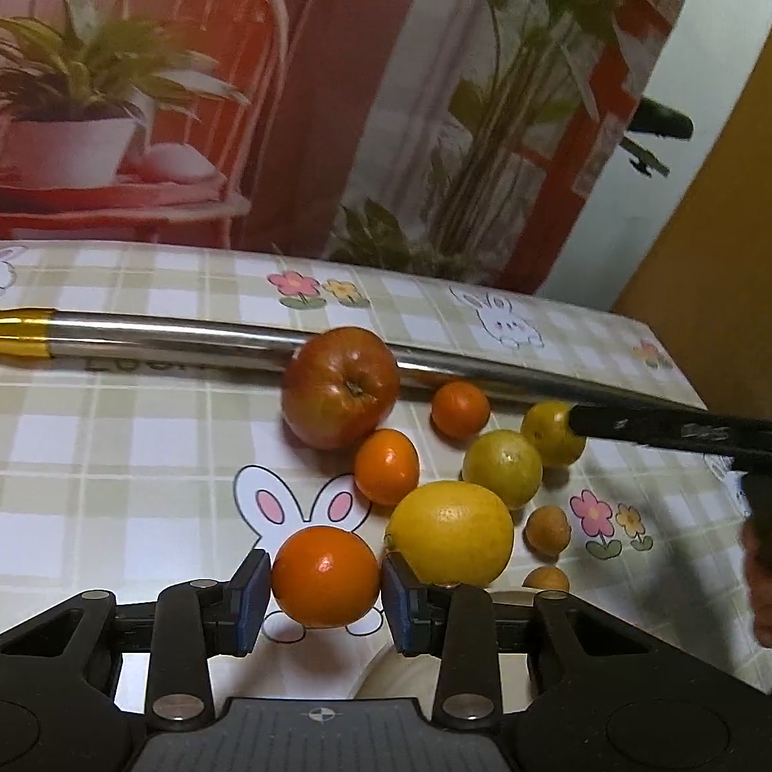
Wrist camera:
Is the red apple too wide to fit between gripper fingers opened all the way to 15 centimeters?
no
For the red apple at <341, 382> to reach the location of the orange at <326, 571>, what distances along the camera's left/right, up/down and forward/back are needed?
left by 0.8 centimeters, down by 6.7 centimeters and back by 9.4 centimeters
